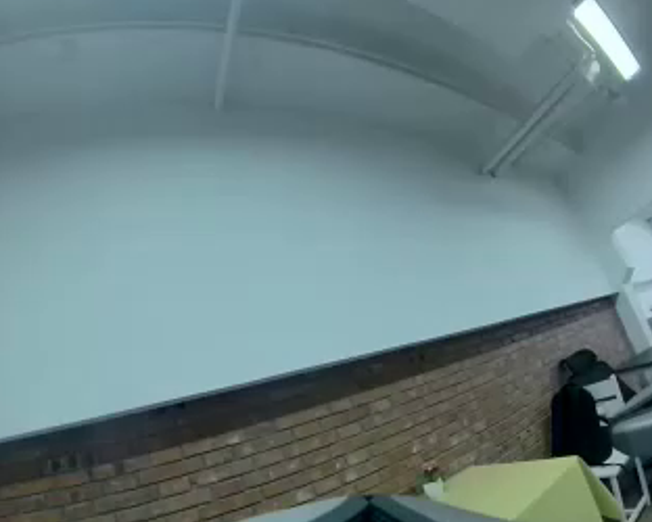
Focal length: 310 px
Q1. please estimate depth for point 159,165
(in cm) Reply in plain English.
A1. Point 159,165 lies at roughly 147.4 cm from the camera.

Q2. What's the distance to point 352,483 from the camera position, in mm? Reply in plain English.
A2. The distance from the camera to point 352,483 is 1039 mm.

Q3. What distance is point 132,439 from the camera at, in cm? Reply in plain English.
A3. Measured from the camera, point 132,439 is 91.5 cm away.

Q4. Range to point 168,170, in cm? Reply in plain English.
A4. The estimated depth of point 168,170 from the camera is 147.4 cm.

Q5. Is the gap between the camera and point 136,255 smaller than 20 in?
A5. no

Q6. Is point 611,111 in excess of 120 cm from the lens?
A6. yes

